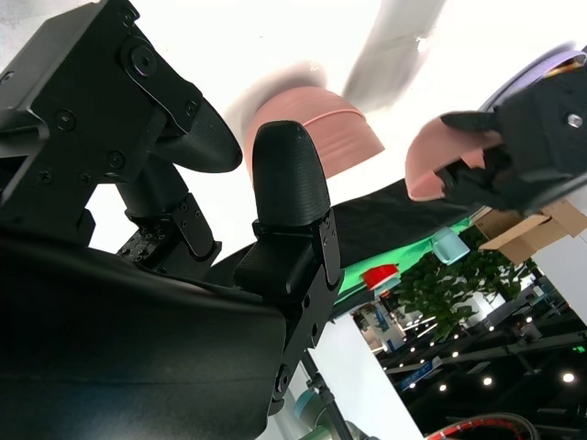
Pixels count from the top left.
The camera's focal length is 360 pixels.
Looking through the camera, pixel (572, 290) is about 229.5 centimetres away.
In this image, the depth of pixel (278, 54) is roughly 27.7 centimetres.
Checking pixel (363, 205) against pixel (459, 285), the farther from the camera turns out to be pixel (459, 285).
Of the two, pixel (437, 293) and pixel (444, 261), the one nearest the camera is pixel (444, 261).
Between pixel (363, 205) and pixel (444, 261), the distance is 27.4 centimetres.
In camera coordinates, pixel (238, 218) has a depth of 49.6 centimetres.
